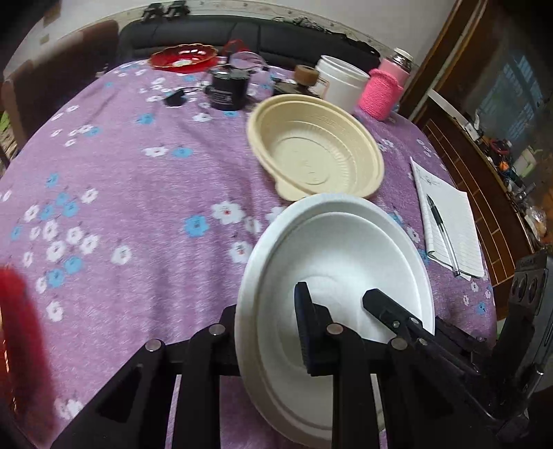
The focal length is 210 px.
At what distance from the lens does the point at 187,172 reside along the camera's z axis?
7.58 inches

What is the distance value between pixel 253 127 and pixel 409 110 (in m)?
1.621

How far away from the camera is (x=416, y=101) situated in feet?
3.511

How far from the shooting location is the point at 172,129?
22.2 cm

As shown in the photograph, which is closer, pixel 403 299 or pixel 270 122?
pixel 403 299

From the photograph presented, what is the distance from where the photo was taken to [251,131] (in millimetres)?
173

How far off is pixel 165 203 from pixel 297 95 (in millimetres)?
186

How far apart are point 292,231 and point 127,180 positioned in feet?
0.578

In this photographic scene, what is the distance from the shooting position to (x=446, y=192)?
0.303 meters

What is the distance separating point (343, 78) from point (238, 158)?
0.198 m

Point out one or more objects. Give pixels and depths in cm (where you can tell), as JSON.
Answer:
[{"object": "white tub", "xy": [342, 83], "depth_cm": 24.0}, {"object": "lined notebook", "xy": [449, 221], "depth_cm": 26.9}, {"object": "red dish", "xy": [183, 57]}, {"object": "white foam bowl", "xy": [346, 249], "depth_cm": 14.8}, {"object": "beige plastic bowl", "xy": [311, 162], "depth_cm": 23.7}, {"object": "purple floral tablecloth", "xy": [138, 207], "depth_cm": 16.2}]

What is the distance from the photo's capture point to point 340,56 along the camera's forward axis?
3.081 ft

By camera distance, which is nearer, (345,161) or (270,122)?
(270,122)

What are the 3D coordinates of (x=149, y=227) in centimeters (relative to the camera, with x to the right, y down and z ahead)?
(-10.6, -0.4, 15.6)

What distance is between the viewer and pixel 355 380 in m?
0.051

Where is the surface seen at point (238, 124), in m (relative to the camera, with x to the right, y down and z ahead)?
(-0.049, -0.143, 0.252)

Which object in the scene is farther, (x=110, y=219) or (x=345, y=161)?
(x=345, y=161)

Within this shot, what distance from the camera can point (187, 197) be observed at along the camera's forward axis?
17.8cm
